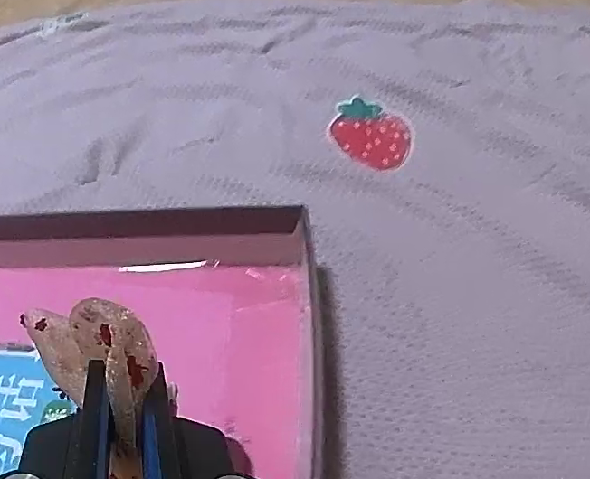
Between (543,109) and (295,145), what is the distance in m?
0.198

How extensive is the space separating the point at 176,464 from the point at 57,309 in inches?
8.19

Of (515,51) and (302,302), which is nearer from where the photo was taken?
(302,302)

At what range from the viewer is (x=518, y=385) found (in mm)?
234

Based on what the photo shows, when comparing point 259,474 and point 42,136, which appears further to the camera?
point 42,136

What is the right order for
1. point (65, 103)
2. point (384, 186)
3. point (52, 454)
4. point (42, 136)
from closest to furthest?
point (52, 454) → point (384, 186) → point (42, 136) → point (65, 103)

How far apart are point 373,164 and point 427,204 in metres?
0.048

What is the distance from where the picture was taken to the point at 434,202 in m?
0.320

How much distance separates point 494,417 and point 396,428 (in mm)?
45

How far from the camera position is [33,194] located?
13.19 inches

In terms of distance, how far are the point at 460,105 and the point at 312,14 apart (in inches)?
7.86

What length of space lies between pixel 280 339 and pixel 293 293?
0.092ft

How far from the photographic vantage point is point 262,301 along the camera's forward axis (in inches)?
10.77

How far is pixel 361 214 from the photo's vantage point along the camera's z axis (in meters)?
0.315

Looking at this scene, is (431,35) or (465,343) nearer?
(465,343)

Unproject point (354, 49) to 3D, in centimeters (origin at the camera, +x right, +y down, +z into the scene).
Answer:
(5.7, -15.9, 45.7)

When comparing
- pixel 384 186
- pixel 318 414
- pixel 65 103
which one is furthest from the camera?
pixel 65 103

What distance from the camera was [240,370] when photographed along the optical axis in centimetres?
24.5

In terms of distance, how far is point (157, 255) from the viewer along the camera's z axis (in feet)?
0.937

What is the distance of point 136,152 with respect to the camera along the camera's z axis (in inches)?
14.34

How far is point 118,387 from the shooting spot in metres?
0.115

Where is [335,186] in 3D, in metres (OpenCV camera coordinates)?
(0.025, -0.031, 0.334)

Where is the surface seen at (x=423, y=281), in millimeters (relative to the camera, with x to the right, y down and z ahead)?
(66, 21, 279)
